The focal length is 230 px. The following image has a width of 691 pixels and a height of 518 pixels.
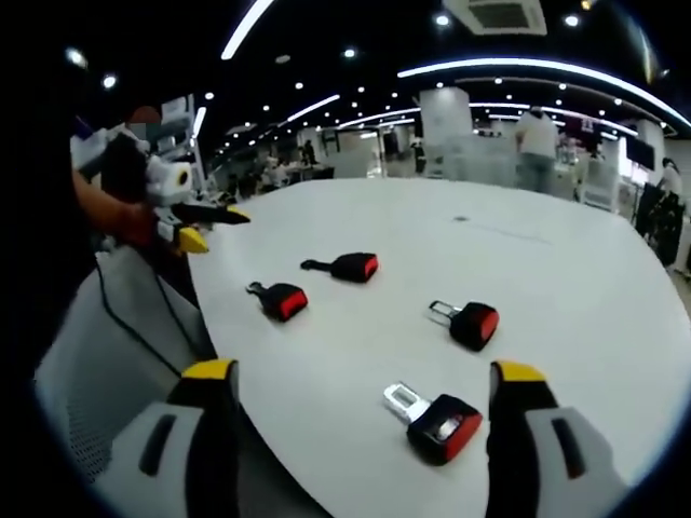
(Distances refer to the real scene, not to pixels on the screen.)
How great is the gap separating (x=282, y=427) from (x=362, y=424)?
2.93 inches

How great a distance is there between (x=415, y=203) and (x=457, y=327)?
604mm

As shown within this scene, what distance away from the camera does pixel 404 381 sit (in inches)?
7.81

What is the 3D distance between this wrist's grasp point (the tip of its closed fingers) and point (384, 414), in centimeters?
8.7

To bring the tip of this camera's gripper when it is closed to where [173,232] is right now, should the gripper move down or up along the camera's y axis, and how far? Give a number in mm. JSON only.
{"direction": "up", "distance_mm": 105}

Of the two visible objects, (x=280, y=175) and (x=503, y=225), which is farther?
(x=280, y=175)

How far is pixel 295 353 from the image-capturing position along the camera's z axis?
9.89 inches

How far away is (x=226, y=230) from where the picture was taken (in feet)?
2.809

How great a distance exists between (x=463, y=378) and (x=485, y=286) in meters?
0.167

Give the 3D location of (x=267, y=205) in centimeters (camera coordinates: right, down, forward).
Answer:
(-46.9, -32.7, 117.4)

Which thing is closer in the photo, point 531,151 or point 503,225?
point 503,225

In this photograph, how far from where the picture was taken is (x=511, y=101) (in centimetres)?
342.8

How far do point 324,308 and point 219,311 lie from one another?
0.195m

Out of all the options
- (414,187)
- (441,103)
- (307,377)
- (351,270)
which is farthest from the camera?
(441,103)

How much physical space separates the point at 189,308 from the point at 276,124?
21.086 ft

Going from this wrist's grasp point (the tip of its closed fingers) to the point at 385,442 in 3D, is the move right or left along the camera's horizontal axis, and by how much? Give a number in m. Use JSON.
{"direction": "right", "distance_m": 0.024}

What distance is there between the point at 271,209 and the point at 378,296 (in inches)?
35.06

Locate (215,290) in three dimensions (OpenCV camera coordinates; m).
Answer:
(-0.285, 0.055, 0.415)

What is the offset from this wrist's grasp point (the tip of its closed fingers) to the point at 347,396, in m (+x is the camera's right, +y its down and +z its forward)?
(-0.009, 0.064, 0.068)

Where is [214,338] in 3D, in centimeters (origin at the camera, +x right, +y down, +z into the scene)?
(-20.7, 11.1, 28.7)

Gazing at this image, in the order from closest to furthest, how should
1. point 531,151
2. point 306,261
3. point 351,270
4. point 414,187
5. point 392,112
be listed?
point 351,270
point 306,261
point 414,187
point 531,151
point 392,112

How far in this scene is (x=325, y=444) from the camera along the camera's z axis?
0.150m

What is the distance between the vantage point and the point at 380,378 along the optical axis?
0.207 meters

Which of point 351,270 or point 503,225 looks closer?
point 351,270

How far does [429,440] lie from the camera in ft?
0.393

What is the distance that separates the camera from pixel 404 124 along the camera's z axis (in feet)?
16.080

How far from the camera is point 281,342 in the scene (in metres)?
0.270
